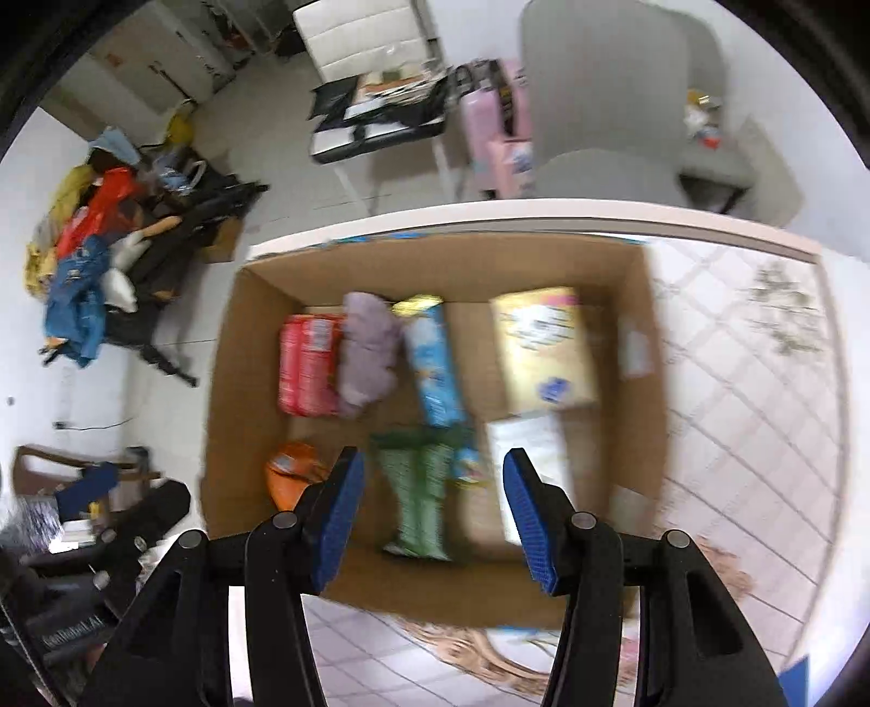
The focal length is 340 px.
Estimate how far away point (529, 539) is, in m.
0.08
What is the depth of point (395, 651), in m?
0.26
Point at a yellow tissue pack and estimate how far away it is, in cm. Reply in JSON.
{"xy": [548, 369], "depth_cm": 23.3}
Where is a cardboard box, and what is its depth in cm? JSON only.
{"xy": [617, 440], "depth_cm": 24.3}
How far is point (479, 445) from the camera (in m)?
0.28
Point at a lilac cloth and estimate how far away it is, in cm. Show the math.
Position in the image: (373, 330)
Edges: (365, 405), (373, 294)
Size in the image = √((373 − 365)² + (405 − 294)²) = 111 px
Real size ≈ 9.6 cm
Distance from the camera = focal length × real size / size in the image = 340 × 9.6 / 111 = 29.4 cm
